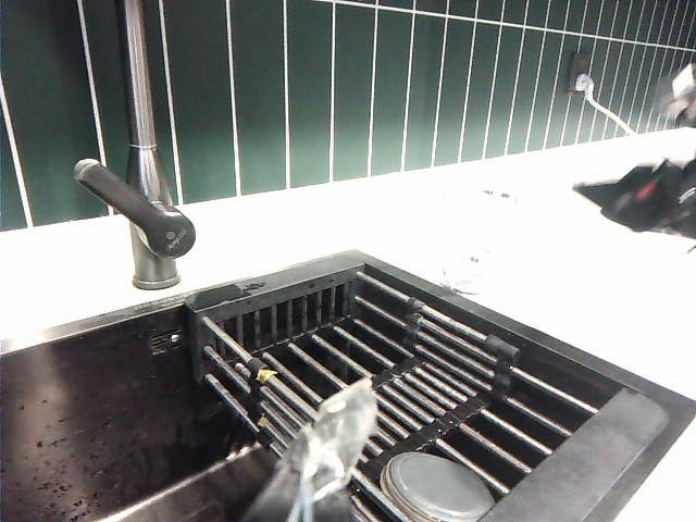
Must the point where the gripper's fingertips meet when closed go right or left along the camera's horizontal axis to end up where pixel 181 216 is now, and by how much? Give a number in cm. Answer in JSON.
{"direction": "left", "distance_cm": 14.9}

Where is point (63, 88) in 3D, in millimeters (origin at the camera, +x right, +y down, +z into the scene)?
(-282, -167, 476)

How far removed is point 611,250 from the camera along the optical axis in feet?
2.229

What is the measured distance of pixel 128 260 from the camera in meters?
0.557

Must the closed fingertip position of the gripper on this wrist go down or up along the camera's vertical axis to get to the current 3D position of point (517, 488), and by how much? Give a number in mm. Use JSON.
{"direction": "down", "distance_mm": 89}

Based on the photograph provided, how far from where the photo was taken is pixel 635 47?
4.173 ft

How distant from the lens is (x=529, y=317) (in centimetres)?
48.9

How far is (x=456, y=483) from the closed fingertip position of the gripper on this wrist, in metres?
0.297

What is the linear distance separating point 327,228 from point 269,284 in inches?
8.62

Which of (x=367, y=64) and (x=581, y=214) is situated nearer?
(x=367, y=64)

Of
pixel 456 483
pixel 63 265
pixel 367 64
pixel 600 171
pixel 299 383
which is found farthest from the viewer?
pixel 600 171

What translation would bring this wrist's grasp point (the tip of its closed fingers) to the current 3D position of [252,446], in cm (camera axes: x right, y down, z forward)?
(-11.3, 17.7, 48.4)

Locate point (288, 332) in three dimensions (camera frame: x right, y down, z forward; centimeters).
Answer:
(-7.5, 7.7, 54.1)

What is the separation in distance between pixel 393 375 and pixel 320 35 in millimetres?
447

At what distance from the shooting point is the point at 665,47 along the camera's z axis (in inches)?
54.72

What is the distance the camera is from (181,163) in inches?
22.75

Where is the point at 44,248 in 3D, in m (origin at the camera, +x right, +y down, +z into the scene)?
(-0.318, -0.014, 0.504)

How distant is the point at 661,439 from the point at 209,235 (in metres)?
0.505

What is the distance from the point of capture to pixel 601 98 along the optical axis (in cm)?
123.1

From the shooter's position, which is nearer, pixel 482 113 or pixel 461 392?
pixel 461 392

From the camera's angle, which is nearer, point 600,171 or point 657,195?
point 657,195

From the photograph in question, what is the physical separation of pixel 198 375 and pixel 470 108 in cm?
67.9

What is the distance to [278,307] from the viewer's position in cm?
52.1

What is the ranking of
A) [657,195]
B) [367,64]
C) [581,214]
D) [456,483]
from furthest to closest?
[581,214] > [367,64] > [657,195] > [456,483]

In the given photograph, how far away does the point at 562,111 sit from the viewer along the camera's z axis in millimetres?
1124

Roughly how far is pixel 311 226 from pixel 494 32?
0.501 meters

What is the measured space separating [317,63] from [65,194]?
1.140 ft
